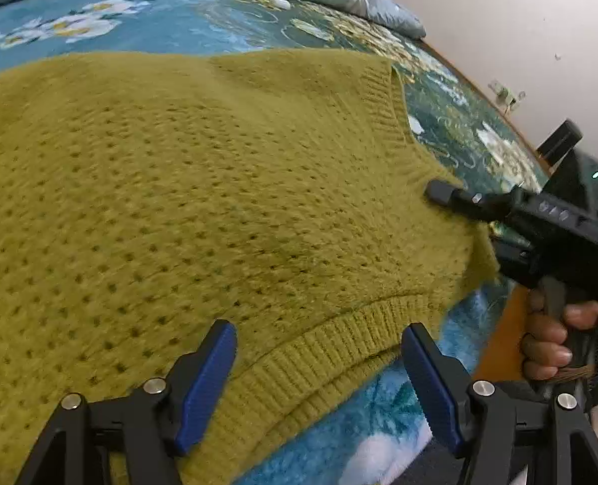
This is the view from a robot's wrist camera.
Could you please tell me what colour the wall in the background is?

The wall is an off-white colour.

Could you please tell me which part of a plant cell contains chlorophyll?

The chloroplasts

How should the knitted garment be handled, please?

Grip it gently by a thick ribbed edge and lift slowly so the knit doesn't snag or stretch.

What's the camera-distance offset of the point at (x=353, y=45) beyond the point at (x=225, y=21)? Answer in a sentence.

Behind the point at (x=225, y=21), at a greater camera distance, sits the point at (x=353, y=45), by 133 millimeters.

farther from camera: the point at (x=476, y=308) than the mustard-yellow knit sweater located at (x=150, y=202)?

yes

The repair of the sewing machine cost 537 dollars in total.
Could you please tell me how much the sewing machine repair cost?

The sewing machine repair cost 537 dollars.

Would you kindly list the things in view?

Knitted garment, floral bedding, grippers, a hand, wall, wall socket

